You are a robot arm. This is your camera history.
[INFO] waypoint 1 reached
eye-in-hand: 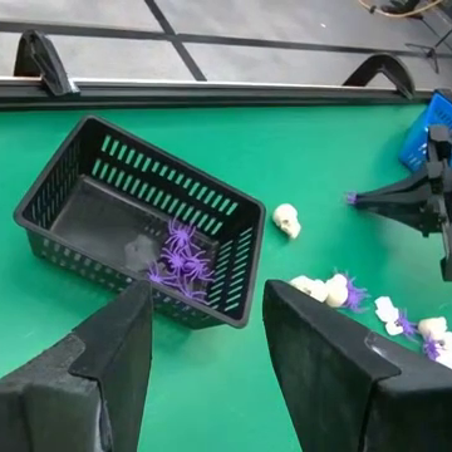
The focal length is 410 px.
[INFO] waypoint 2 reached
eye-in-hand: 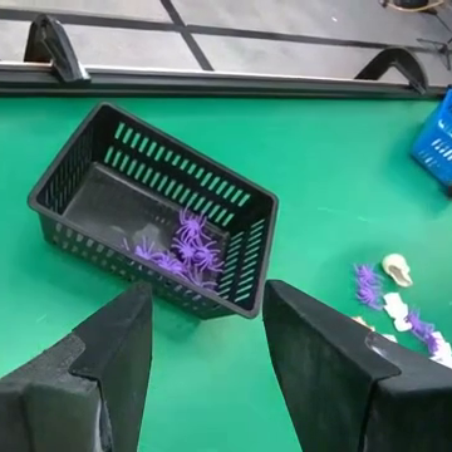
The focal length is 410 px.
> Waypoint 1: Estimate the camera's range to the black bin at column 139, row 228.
About 13.2 inches
